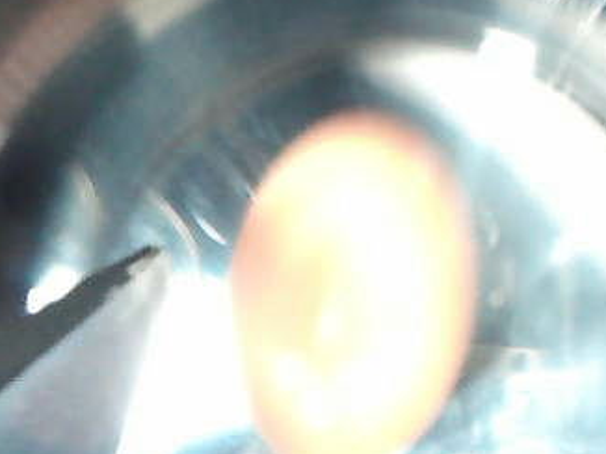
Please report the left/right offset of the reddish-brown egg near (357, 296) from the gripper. 1 centimeter to the left.
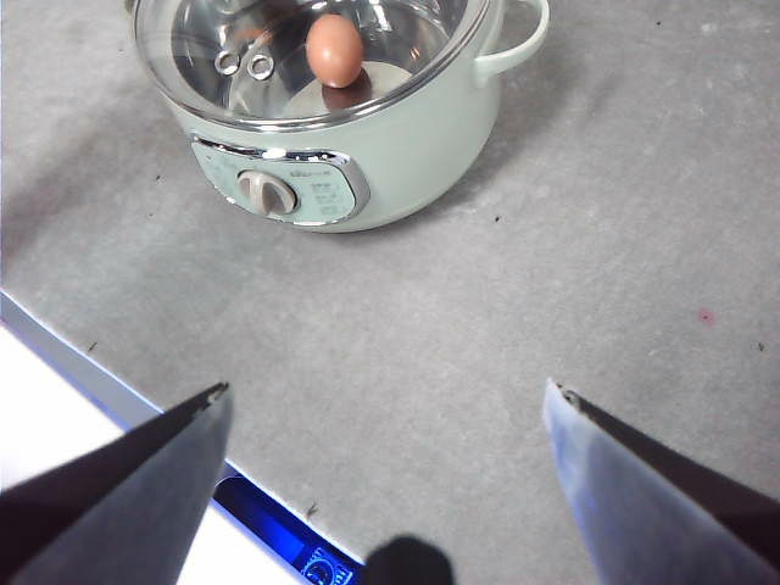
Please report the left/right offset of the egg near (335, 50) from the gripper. 5 centimeters to the left.
